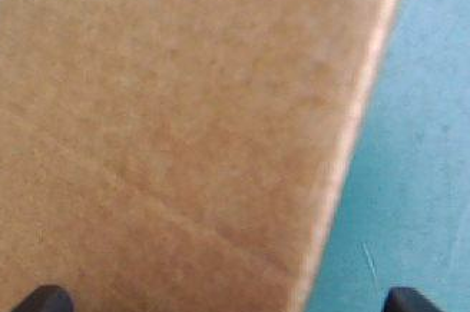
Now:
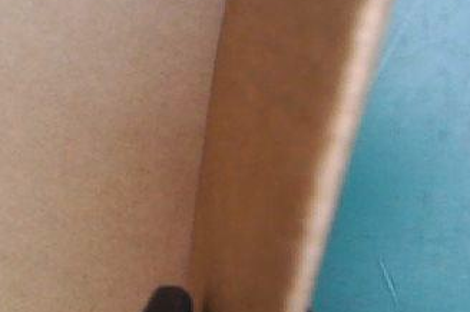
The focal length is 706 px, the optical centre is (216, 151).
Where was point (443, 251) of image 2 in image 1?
[417, 236]
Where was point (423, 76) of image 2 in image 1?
[404, 86]
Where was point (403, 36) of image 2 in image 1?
[388, 52]
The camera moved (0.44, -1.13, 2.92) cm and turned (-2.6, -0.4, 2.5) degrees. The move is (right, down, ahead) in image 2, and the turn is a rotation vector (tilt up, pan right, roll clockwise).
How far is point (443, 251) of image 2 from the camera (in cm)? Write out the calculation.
Match in image 1: (417, 236)
Lens distortion: small
With the camera's turn undone = (417, 236) rotated by (2.6, 0.4, -2.5) degrees = (424, 195)
Shift in y = 195 - 251 = -56 px
Pixels from centre = 195 - 151 = 44 px
Depth = (focal length * move down - pixels from centre * move ahead) / shift = (706 * (-1.13) - 44 * 2.92) / (-56) = (-797.78 - 128.48) / (-56) = -926.26 / (-56) = 16.5 cm
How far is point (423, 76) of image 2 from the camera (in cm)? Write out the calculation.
Match in image 1: (404, 86)
Lens distortion: small
With the camera's turn undone = (404, 86) rotated by (2.6, 0.4, -2.5) degrees = (407, 45)
Shift in y = 45 - 76 = -31 px
Pixels from centre = 45 - 151 = -106 px
Depth = (focal length * move down - pixels from centre * move ahead) / shift = (706 * (-1.13) - (-106) * 2.92) / (-31) = (-797.78 - (-309.52)) / (-31) = -488.26 / (-31) = 15.8 cm
